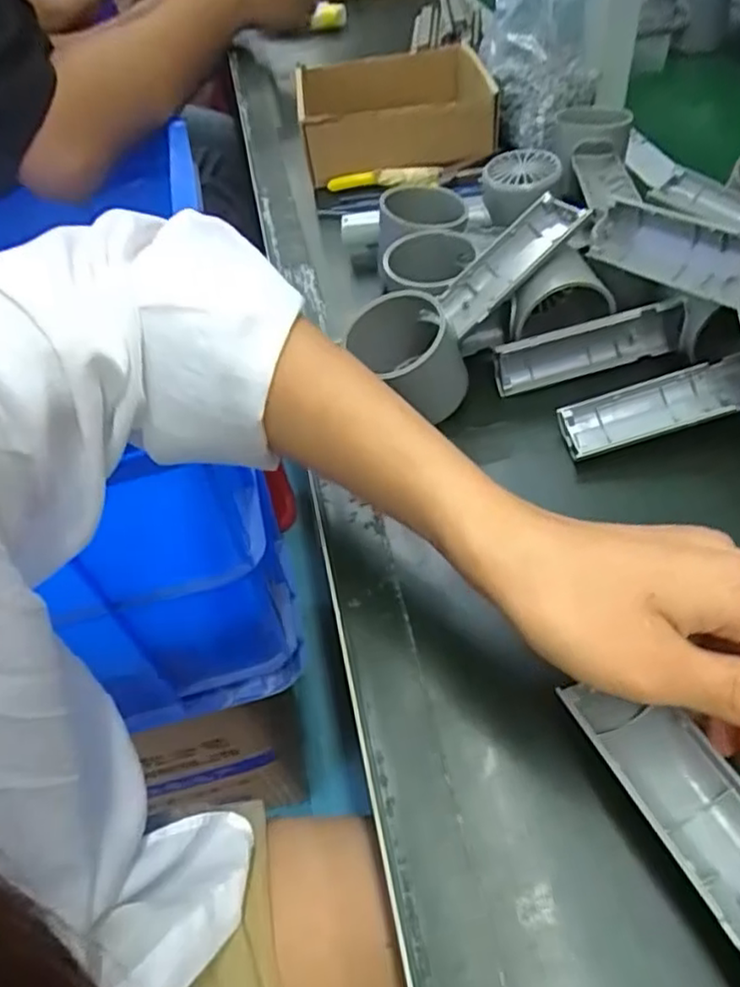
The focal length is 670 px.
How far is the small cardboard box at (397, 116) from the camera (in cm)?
60.9
